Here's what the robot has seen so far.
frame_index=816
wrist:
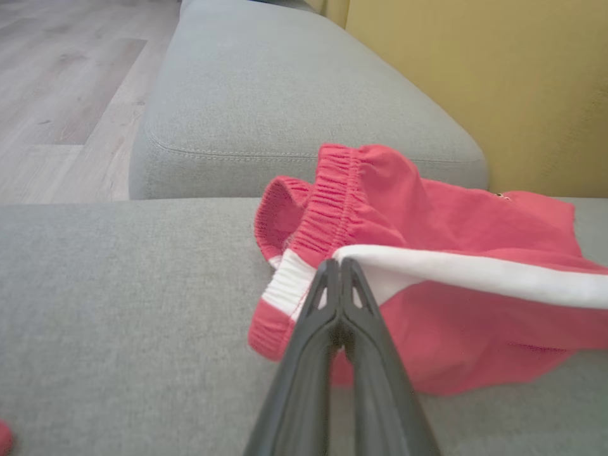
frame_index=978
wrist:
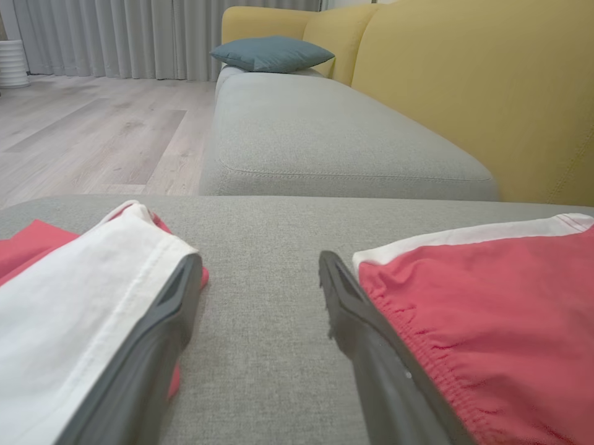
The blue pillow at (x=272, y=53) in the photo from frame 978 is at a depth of 1.455 metres.
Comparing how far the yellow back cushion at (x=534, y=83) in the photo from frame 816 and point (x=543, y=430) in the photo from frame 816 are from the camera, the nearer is point (x=543, y=430) in the photo from frame 816.
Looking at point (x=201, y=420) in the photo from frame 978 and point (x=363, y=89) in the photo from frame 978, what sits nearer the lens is point (x=201, y=420) in the photo from frame 978.
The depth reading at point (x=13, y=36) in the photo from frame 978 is 2.549 metres.
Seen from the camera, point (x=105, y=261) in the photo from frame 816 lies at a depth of 0.199 metres.
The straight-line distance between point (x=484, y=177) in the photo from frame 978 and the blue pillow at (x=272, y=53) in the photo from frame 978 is 1.205 metres.
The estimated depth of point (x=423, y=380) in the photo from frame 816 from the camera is 0.134 metres.
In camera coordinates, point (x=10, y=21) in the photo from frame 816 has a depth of 1.813 metres.
